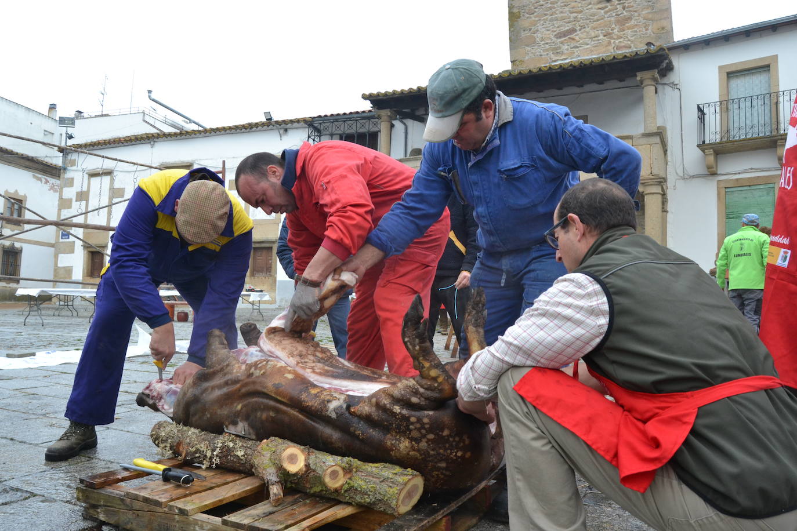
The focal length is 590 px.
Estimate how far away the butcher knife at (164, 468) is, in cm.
255.9
